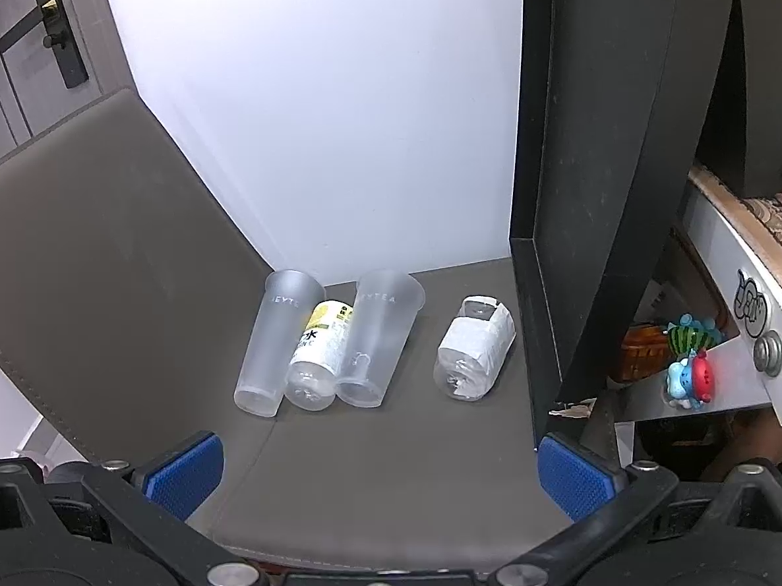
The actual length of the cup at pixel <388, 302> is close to 160 millimetres.
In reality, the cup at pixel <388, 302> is 63 millimetres wide.
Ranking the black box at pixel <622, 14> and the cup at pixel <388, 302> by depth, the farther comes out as the cup.
